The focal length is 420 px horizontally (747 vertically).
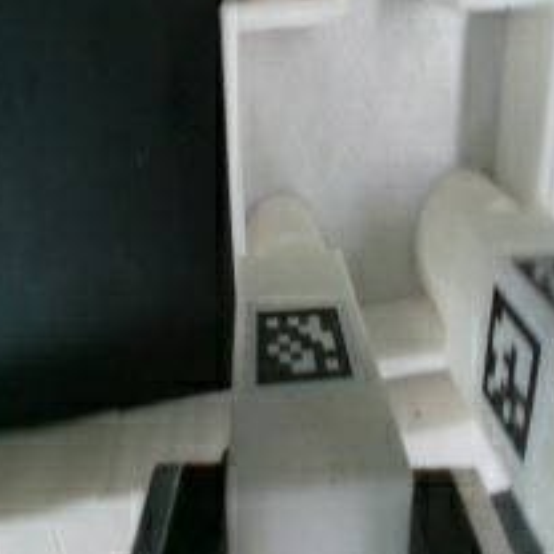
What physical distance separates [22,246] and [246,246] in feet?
0.260

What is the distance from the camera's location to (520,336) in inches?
4.15

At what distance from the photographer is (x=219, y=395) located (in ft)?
0.534

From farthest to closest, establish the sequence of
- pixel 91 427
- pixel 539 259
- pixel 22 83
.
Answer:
pixel 91 427, pixel 22 83, pixel 539 259

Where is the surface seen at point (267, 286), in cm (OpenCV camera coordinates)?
(-0.2, 0.1, 9.5)

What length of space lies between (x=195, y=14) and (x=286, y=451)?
3.94 inches

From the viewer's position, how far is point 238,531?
2.55 inches

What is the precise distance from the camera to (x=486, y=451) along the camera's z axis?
15.0 centimetres

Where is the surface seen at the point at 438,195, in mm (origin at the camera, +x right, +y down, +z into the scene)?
(59, -17, 154)

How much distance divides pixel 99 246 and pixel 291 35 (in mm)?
80

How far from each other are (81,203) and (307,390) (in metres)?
0.107

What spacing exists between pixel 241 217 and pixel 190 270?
0.039m

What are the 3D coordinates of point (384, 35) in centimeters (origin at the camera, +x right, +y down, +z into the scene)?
(3.7, -4.7, 14.4)

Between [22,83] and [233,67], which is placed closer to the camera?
[233,67]

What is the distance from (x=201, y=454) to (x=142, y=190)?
5.6cm

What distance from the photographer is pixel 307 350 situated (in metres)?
0.081

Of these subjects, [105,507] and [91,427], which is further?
[91,427]

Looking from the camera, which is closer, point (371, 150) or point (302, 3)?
point (302, 3)

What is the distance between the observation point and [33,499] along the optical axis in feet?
0.467

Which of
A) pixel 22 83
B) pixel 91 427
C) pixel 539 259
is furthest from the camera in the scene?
pixel 91 427

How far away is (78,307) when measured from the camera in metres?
0.156

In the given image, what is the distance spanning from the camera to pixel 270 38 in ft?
0.462

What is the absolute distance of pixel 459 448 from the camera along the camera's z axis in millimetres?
151
